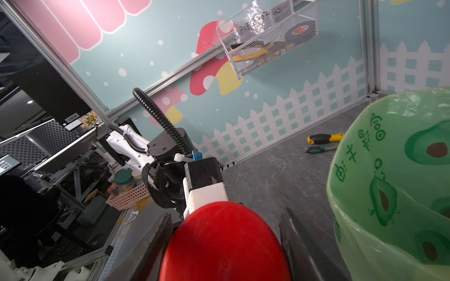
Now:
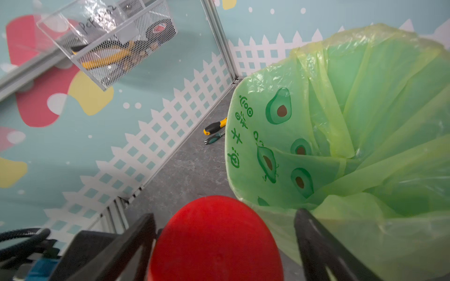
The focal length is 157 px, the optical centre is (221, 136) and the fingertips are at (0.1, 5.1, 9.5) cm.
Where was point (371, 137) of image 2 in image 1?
out of view
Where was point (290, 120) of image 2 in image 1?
[446, 167]
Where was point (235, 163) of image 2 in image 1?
[340, 176]
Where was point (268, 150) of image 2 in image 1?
[389, 188]
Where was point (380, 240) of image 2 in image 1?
out of view
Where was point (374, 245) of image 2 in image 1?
out of view
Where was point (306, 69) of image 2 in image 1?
out of view
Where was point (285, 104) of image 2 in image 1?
[447, 142]
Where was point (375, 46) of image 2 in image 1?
out of view
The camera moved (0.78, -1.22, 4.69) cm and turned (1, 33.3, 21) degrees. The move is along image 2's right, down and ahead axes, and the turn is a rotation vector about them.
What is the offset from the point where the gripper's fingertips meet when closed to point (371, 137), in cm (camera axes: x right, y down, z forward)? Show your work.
Same point in image 1: out of view, so can't triangulate
Estimated depth ≈ 23.4 cm
Right of the camera = (x - centre x) · depth / focal length = (371 - 221) · 23.4 / 157 = 22.4 cm
Down from the camera = (y - centre y) · depth / focal length = (137 - 136) · 23.4 / 157 = 0.1 cm
From the fingertips = (right, down, depth) - fingertips = (22.4, 0.1, 23.4) - (0.1, 5.1, 9.5) = (22.3, -5.0, 13.9) cm
Would the fingertips close on that exact spot? no
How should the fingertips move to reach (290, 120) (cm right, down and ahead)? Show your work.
Same point in image 1: (446, 167)
Lens distortion: small
Corrected for the turn = (446, 167) rotated by (-1, -33.3, -21) degrees = (283, 119)
Parallax in x = 283 - 290 = -7 px, too small to triangulate
Estimated depth ≈ 27.6 cm
Right of the camera ≈ 12.1 cm
Down from the camera ≈ -2.5 cm
From the fingertips = (right, down, depth) - fingertips = (12.1, -2.5, 27.6) - (0.1, 5.1, 9.5) = (12.0, -7.6, 18.1) cm
Would the fingertips close on that exact spot? no
